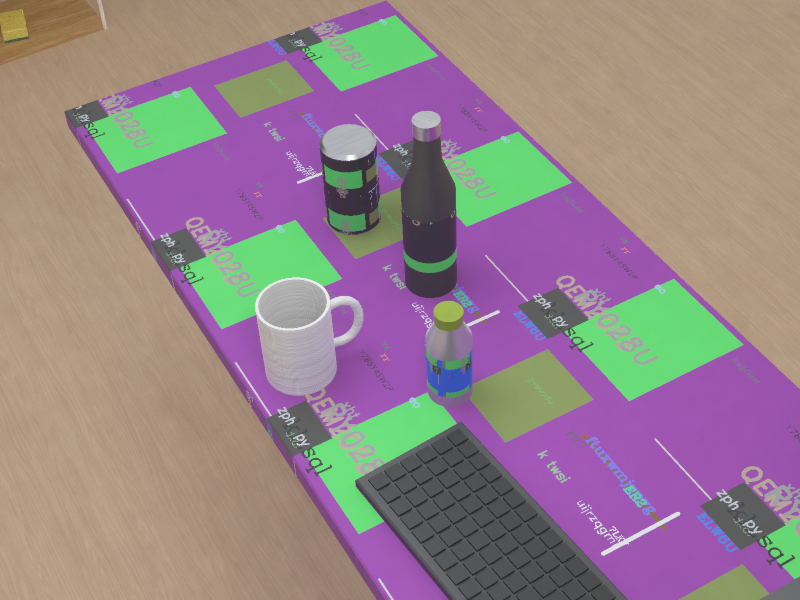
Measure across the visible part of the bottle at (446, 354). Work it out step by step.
Real size ≈ 4.7 cm
Edge pixels: (426, 354), (472, 354)
Size in the image = 472 − 426 = 46 px
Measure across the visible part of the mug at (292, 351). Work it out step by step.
Real size ≈ 12.3 cm
Edge pixels: (276, 388), (321, 285)
Size in the image = √((321 − 276)² + (388 − 285)²) = 112 px
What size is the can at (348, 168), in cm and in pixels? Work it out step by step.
Real size ≈ 13.2 cm
Edge pixels: (346, 124), (353, 234)
Size in the image = √((353 − 346)² + (234 − 124)²) = 110 px
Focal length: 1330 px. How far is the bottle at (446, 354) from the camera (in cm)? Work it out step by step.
Depth = focal length × real size / size in the image = 1330 × 4.7 / 46 = 135.9 cm
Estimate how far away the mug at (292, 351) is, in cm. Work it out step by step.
Depth = focal length × real size / size in the image = 1330 × 12.3 / 112 = 146.1 cm
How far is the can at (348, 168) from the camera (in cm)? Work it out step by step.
Depth = focal length × real size / size in the image = 1330 × 13.2 / 110 = 159.6 cm
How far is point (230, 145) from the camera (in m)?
1.726
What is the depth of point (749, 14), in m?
3.175
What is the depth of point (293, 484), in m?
2.237
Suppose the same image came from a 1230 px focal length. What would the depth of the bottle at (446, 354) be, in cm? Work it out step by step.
Depth = focal length × real size / size in the image = 1230 × 4.7 / 46 = 125.7 cm
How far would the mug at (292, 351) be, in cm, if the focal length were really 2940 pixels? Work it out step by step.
Depth = focal length × real size / size in the image = 2940 × 12.3 / 112 = 322.9 cm
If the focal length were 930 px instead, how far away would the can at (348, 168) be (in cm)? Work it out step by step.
Depth = focal length × real size / size in the image = 930 × 13.2 / 110 = 111.6 cm
